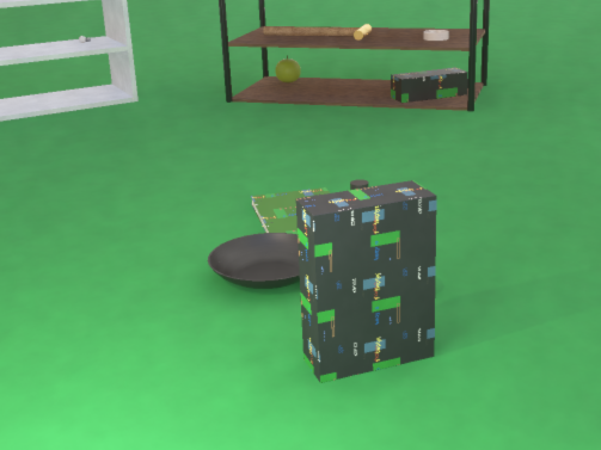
shallower of the bowl at (258, 260) and the spot at (325, 189) = the bowl at (258, 260)
depth order the spot at (329, 38) vs the box at (367, 278) - farther = the spot at (329, 38)
the spot at (388, 363) depth estimate = 4 feet
range to the spot at (275, 256) = 5 feet
the spot at (289, 257) range from camera = 5 feet
depth order the spot at (306, 80) vs the spot at (451, 306) - farther = the spot at (306, 80)
